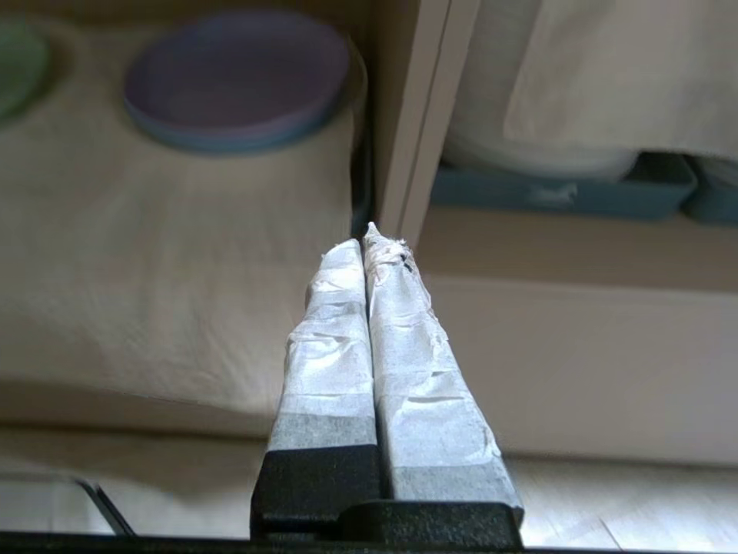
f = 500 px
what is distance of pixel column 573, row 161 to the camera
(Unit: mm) Pixel column 573, row 161 sits about 436 mm away.
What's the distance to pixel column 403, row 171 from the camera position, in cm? 32.7 cm, roughly.
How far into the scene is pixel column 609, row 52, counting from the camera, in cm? Estimated at 35.8 cm.
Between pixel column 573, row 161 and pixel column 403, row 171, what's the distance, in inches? About 7.4 in.
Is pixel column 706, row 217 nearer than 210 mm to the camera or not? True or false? false
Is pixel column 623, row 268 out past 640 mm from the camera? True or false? false
